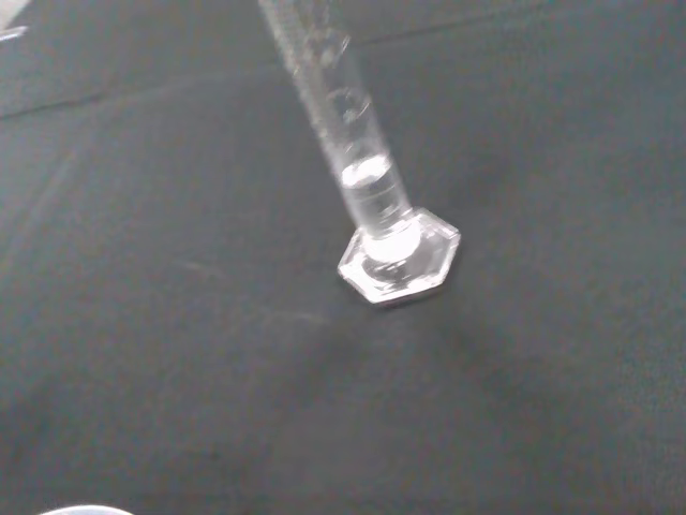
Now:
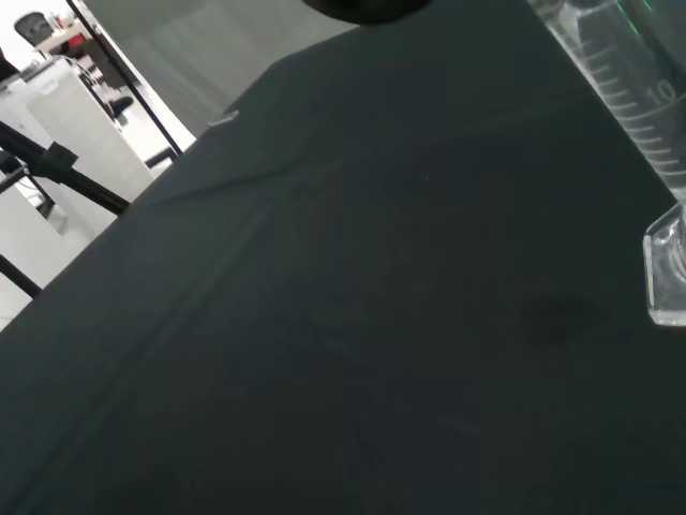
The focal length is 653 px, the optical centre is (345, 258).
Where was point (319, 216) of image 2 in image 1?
[151, 146]
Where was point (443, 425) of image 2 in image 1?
[292, 318]
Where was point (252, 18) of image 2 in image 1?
out of view
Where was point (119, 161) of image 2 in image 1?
out of view
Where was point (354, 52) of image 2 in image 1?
out of view
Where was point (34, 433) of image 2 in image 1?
out of view
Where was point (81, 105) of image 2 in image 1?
out of view
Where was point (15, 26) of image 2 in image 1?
out of view
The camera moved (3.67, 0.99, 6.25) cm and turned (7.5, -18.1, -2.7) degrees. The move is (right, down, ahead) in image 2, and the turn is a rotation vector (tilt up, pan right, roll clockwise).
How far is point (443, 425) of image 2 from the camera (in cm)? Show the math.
In image 1: (292, 318)
Lens distortion: small
With the camera's turn undone = (292, 318) rotated by (-7.5, 18.1, 2.7) degrees = (498, 411)
Parallax in x = 498 - 443 = 55 px
Pixels from centre = 498 - 345 = 153 px
Depth = (focal length × move right - pixels from centre × move ahead) / parallax = (653 × 3.67 - 153 × 6.25) / 55 = (2396.51 - 956.25) / 55 = 1440.26 / 55 = 26.2 cm
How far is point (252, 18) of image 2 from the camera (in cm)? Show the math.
In image 1: out of view, so can't triangulate
Depth by eye ≈ 193.0 cm
